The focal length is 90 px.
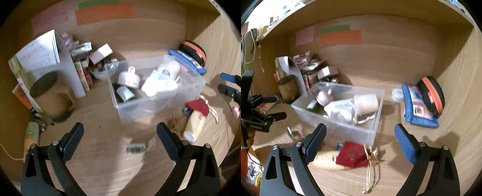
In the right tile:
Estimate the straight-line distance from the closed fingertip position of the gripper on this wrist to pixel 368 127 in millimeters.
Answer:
140

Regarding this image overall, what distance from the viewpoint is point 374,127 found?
17.2cm

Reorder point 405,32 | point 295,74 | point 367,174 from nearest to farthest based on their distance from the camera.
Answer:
point 367,174 < point 405,32 < point 295,74

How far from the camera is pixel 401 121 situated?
0.917ft

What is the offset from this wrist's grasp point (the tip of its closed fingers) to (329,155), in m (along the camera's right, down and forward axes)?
(-0.066, 0.084, 0.039)

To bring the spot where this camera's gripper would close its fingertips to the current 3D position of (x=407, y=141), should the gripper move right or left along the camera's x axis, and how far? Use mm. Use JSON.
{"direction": "right", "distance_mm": 44}

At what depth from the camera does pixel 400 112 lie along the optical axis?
312 millimetres

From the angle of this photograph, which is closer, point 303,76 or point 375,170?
point 375,170

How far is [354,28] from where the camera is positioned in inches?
11.30

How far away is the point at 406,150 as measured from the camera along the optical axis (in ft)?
0.230

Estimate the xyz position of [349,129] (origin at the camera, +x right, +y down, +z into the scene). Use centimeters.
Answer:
(-2.3, 6.1, 18.7)

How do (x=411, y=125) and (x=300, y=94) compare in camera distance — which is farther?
(x=300, y=94)

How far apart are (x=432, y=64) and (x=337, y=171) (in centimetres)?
47.8

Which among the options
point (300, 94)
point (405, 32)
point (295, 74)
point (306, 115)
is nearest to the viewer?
point (306, 115)

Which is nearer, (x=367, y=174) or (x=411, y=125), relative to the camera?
(x=367, y=174)

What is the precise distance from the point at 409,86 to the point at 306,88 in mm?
446

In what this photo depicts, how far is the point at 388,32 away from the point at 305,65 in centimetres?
36.7

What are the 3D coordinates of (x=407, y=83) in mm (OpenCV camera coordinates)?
(205, -73, 362)

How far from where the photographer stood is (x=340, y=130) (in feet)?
0.676

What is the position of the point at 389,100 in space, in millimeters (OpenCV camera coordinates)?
(123, 2, 370)

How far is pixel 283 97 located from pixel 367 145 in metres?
0.411

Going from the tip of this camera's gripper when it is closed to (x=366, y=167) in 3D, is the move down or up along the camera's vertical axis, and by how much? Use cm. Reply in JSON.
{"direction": "down", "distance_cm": 11.4}

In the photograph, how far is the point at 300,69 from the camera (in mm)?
327

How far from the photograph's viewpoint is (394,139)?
227 mm

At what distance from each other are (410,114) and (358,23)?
0.374 m

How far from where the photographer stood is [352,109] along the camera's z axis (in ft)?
0.856

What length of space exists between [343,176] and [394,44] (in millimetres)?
437
